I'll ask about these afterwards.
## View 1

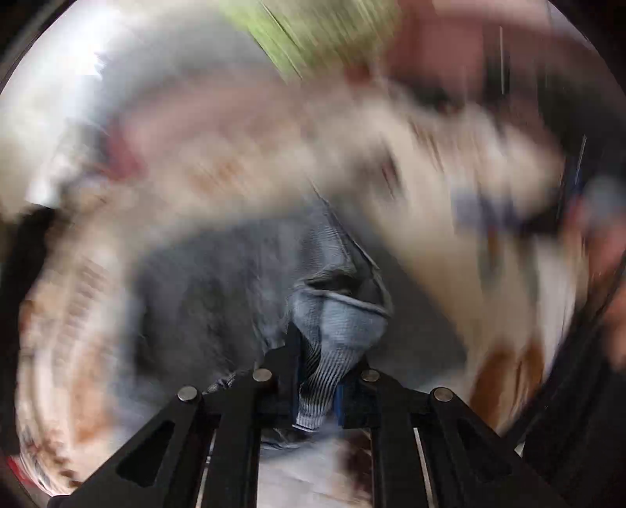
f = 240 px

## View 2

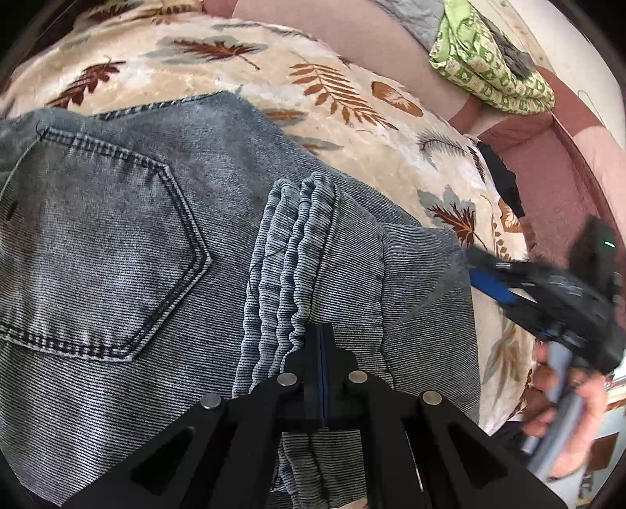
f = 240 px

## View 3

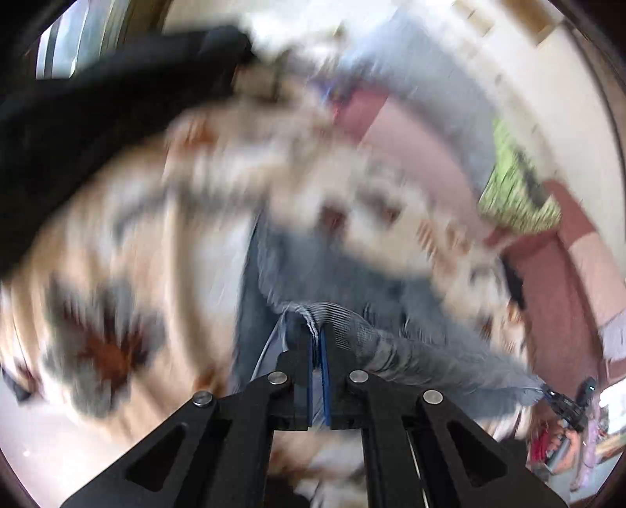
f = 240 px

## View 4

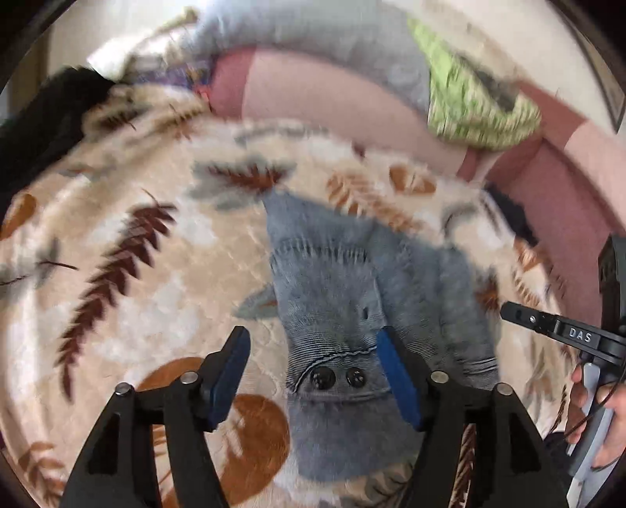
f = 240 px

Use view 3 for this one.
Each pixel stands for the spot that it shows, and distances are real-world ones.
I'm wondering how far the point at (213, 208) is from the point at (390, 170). Approx. 52.2 cm
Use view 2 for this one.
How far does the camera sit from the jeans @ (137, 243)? Approx. 8.6 cm
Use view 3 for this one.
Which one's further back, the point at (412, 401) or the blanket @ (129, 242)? The blanket @ (129, 242)
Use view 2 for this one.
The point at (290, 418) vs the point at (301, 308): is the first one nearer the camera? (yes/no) Yes
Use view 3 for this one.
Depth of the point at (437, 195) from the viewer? Approx. 68.7 cm
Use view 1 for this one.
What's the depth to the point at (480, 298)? Approx. 14.2 cm
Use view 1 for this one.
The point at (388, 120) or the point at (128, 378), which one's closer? The point at (128, 378)
